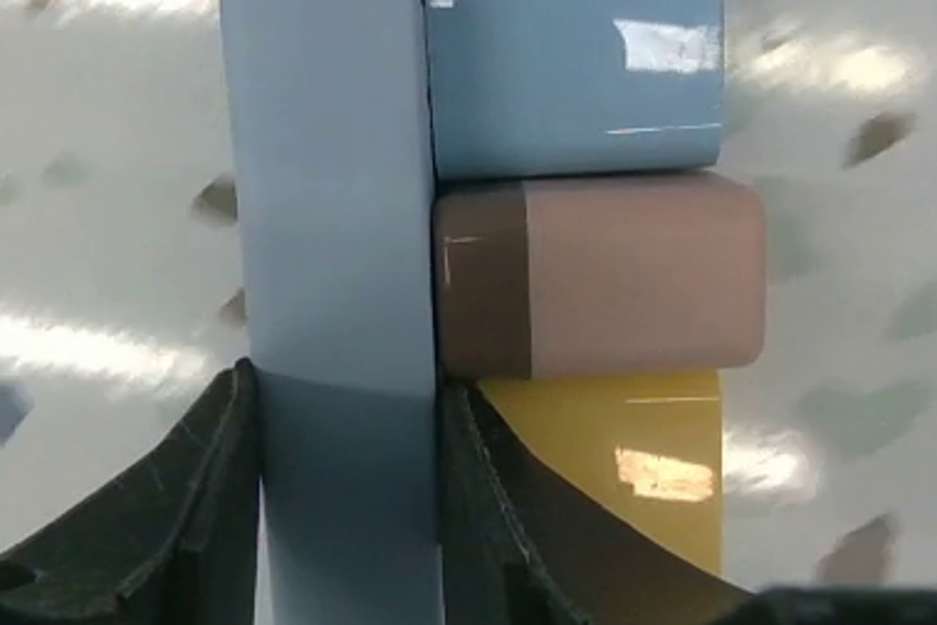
Question: To guard the light blue power strip at column 317, row 119 against a sideways collision with the pinkish-brown plug at column 614, row 275, on which side of the light blue power strip at column 317, row 119 should a bumper go, right or left?
A: right
B: left
Answer: A

Question: Knock the light blue power strip at column 317, row 119 into the pinkish-brown plug at column 614, row 275: which way does the pinkish-brown plug at column 614, row 275 go on camera, right or left?
A: left
B: right
Answer: B

Question: Zoomed in at the top of this image and scrolling down, which of the light blue power strip at column 317, row 119 or the yellow plug at column 602, row 465 comes into view first?
A: the yellow plug
B: the light blue power strip
Answer: B

Question: Trimming the image from the bottom edge upward, which of the yellow plug at column 602, row 465 or the light blue power strip at column 317, row 119 stays visible longer?
A: the yellow plug
B: the light blue power strip
Answer: B

